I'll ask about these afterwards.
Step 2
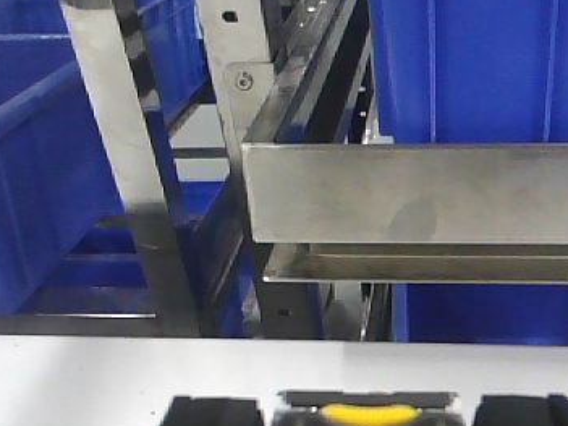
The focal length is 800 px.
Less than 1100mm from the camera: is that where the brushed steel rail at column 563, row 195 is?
yes
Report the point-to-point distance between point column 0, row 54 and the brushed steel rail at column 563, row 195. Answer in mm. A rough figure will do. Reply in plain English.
About 735mm apart.
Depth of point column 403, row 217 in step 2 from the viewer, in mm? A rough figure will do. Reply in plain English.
I'd estimate 493mm.
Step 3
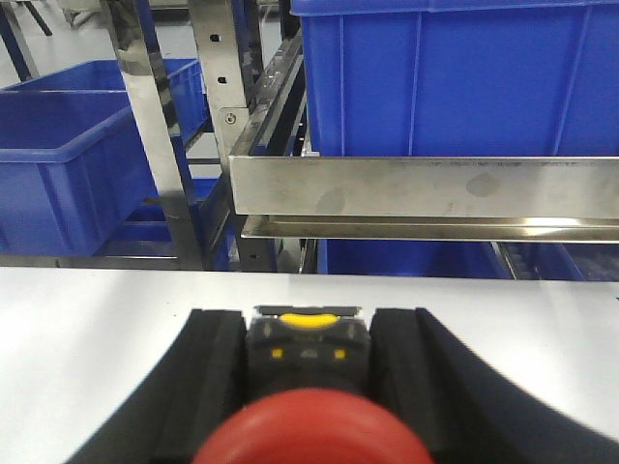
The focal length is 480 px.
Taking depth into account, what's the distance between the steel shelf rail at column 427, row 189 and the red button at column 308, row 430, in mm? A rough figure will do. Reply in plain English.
429mm or so.
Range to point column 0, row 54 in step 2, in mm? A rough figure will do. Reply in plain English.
Approximately 981mm.
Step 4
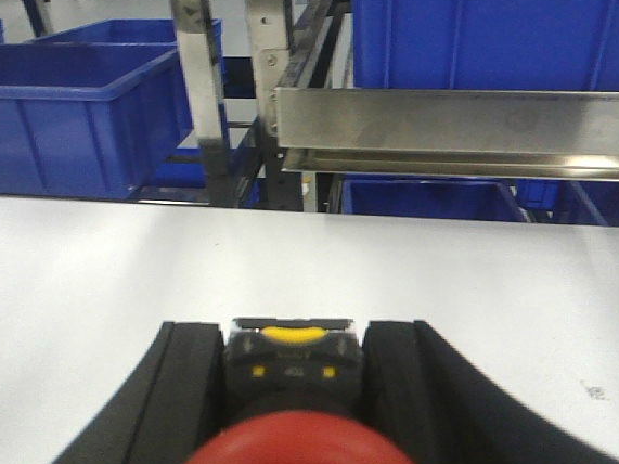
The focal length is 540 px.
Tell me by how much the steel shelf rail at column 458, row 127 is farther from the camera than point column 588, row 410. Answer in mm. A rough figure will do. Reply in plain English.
Roughly 92mm farther from the camera.
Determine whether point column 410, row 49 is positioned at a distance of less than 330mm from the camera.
no
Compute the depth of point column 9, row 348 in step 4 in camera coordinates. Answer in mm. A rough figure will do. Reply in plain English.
Depth: 532mm.
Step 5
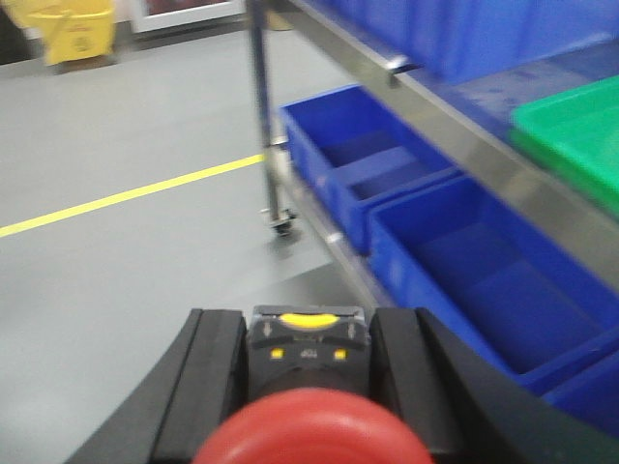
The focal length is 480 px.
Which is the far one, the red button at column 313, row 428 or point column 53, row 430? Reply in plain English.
Looks like point column 53, row 430.
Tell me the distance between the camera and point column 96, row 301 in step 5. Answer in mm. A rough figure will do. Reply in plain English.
Looks like 1485mm.
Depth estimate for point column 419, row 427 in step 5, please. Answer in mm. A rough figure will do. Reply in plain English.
83mm from the camera.
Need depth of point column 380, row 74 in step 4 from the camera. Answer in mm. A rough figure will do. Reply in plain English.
Its depth is about 556mm.
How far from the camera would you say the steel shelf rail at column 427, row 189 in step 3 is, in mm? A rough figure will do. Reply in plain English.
Roughly 481mm from the viewpoint.
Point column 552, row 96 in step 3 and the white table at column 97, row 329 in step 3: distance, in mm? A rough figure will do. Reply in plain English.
Best guess: 528mm.
